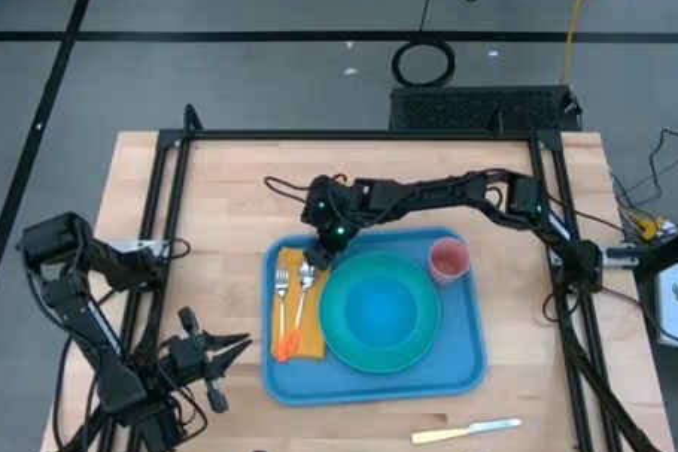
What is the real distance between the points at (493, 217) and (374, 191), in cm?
21.8
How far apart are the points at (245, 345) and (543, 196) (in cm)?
55.5
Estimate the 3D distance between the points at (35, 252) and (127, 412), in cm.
26.3
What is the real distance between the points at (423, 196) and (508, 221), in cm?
14.3
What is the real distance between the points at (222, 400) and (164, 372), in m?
0.10
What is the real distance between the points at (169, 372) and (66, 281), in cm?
22.9
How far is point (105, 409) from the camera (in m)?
0.68
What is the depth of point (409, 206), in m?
0.83
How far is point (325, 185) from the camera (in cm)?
87.3
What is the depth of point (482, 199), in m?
0.75
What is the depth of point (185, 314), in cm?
80.3
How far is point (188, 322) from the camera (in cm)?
79.7
